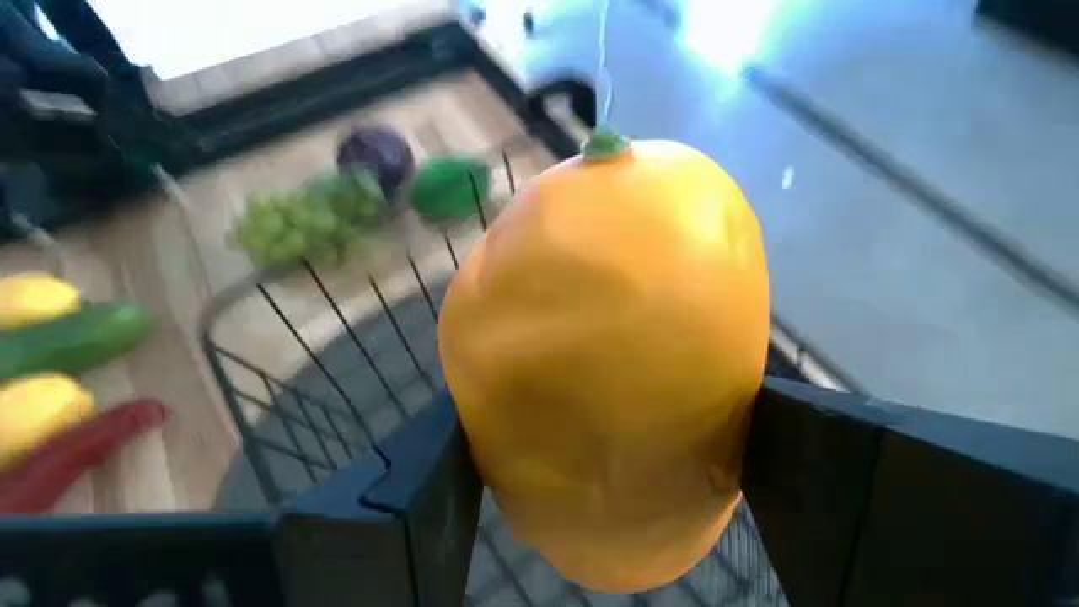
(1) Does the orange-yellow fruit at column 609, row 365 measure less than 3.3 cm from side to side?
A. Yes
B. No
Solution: B. No
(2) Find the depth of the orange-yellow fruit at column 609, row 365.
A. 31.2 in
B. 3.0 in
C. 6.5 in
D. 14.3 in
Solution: B. 3.0 in
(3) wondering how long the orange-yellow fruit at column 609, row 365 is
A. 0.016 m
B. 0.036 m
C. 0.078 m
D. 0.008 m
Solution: C. 0.078 m
